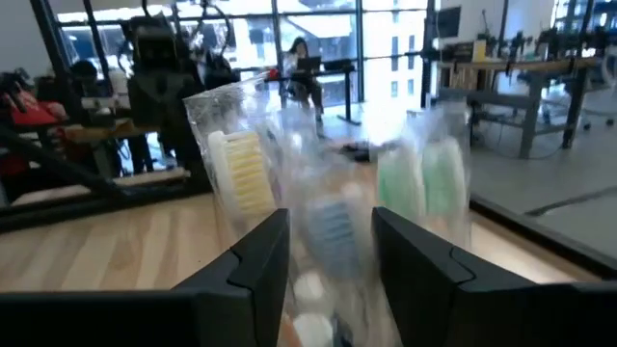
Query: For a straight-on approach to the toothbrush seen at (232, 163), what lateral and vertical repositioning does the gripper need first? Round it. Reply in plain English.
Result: The offset is 5 cm left and 0 cm up.
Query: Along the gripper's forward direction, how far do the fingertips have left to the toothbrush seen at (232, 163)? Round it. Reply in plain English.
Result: Approximately 5 cm.
